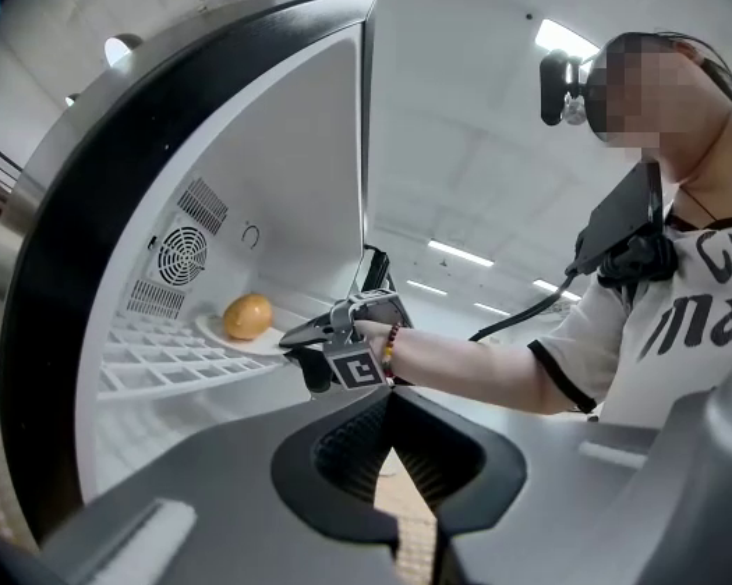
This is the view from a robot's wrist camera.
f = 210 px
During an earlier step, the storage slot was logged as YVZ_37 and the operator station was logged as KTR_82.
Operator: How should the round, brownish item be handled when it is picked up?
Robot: It should be gripped gently around its sides so that it is neither bruised nor allowed to roll away.
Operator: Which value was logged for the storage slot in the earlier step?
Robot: The storage slot was logged as YVZ_37.
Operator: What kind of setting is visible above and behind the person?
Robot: The setting is an indoor room with a pale ceiling fitted with bright strip lights.
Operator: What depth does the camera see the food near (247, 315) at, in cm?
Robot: about 29.3cm
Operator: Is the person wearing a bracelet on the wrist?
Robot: Yes, a beaded bracelet.
